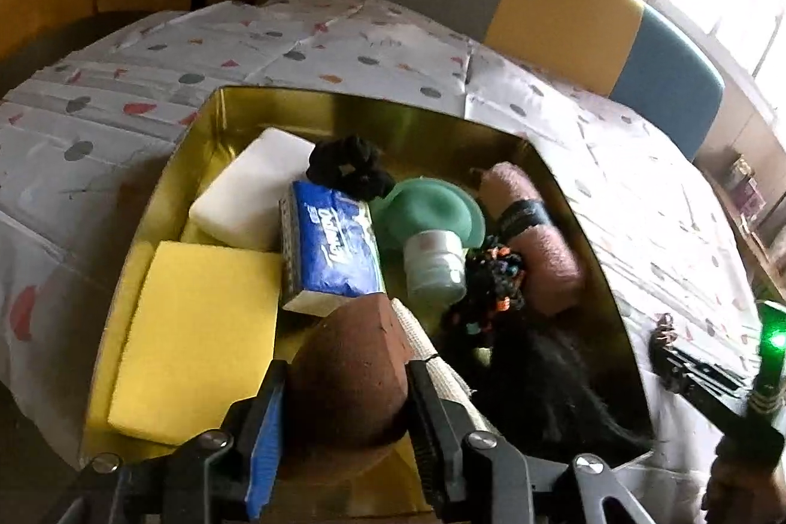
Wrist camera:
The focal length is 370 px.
Looking from the camera, should the label 'the black scrunchie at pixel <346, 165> is on the right of the yellow sponge at pixel <199, 346>' be rejected?
no
Looking from the camera, on which side of the yellow sponge at pixel <199, 346> would you find the black scrunchie, right or left?
right
Which has less clearance from the photo's top edge, the blue tissue pack or the black scrunchie?
the black scrunchie
Starting at the camera, which would the arm touch after the longer straight move, the black scrunchie or the yellow sponge at pixel <199, 346>?
the black scrunchie
